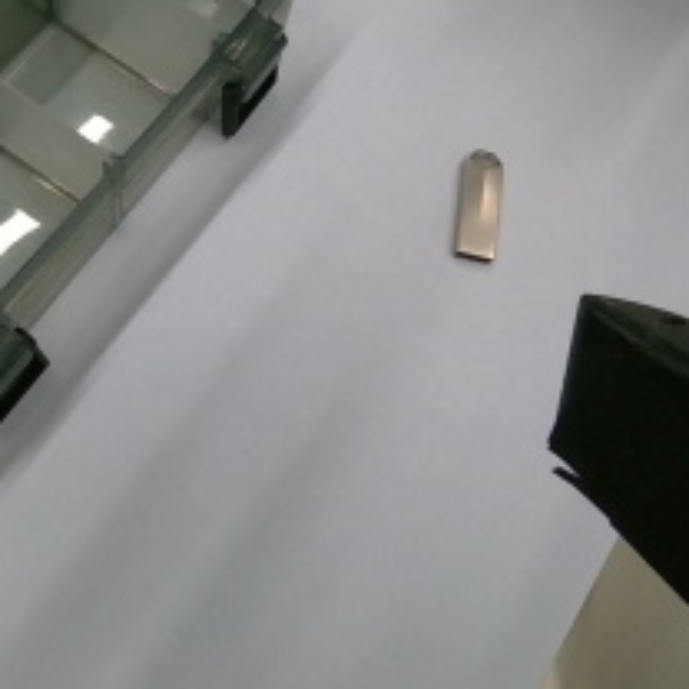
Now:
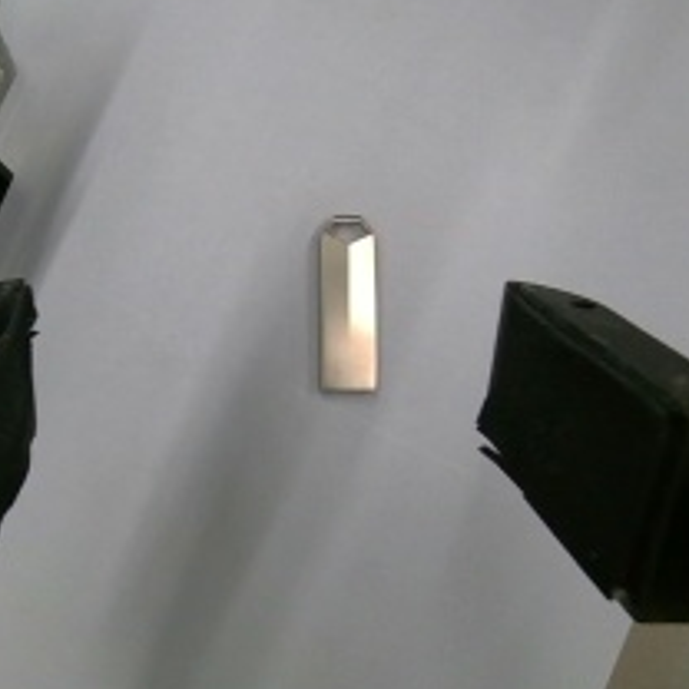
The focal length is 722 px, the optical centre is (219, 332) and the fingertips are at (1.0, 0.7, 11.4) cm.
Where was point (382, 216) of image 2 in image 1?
[507, 159]
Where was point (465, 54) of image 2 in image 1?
[567, 80]
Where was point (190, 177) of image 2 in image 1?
[385, 110]
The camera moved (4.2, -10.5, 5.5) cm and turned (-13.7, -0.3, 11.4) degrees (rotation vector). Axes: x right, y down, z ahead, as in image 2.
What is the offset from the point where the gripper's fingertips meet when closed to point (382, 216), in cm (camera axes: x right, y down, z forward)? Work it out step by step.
Same point in image 1: (507, 159)
Lens distortion: small
Corrected for the turn = (507, 159) rotated by (13.7, 0.3, -11.4) degrees = (479, -101)
Disparity in y = -101 - 216 = -317 px
Pixels from centre = -101 - 332 = -433 px
Depth = (focal length * move down - pixels from centre * move ahead) / disparity = (722 * (-10.5) - (-433) * 5.5) / (-317) = (-7581 - (-2381.5)) / (-317) = -5199.5 / (-317) = 16.4 cm
Right of the camera = (x - centre x) * depth / focal length = (382 - 219) * 16.4 / 722 = 3.7 cm
Down from the camera = (y - centre y) * depth / focal length = (216 - 332) * 16.4 / 722 = -2.6 cm
Offset = (right, down, depth) - fingertips = (3.7, -2.6, 16.4) - (1.0, 0.7, 11.4) = (2.7, -3.3, 5.0) cm
If I closed now, would that point be between the fingertips? no
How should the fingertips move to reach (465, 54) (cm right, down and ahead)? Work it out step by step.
Same point in image 1: (567, 80)
Lens distortion: small
Corrected for the turn = (567, 80) rotated by (13.7, 0.3, -11.4) degrees = (537, -214)
Disparity in y = -214 - 54 = -268 px
Pixels from centre = -214 - 332 = -546 px
Depth = (focal length * move down - pixels from centre * move ahead) / disparity = (722 * (-10.5) - (-546) * 5.5) / (-268) = (-7581 - (-3003)) / (-268) = -4578 / (-268) = 17.1 cm
Right of the camera = (x - centre x) * depth / focal length = (465 - 219) * 17.1 / 722 = 5.8 cm
Down from the camera = (y - centre y) * depth / focal length = (54 - 332) * 17.1 / 722 = -6.6 cm
Offset = (right, down, depth) - fingertips = (5.8, -6.6, 17.1) - (1.0, 0.7, 11.4) = (4.8, -7.3, 5.7) cm
If I closed now, would that point be between the fingertips? no
